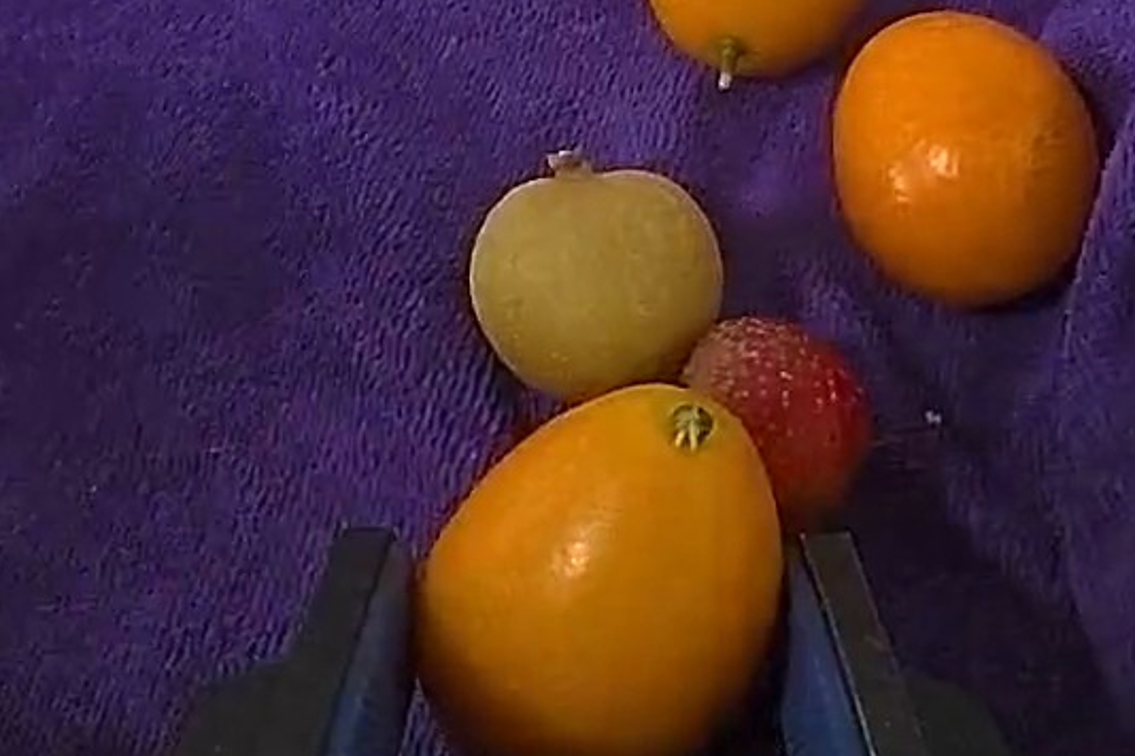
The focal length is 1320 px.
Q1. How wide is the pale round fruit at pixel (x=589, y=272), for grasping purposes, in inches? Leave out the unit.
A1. 1.0

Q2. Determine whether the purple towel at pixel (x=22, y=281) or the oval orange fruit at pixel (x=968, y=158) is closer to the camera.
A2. oval orange fruit

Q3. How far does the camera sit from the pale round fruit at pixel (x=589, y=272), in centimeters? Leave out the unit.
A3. 13.7

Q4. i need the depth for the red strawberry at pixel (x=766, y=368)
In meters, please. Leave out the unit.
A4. 0.128

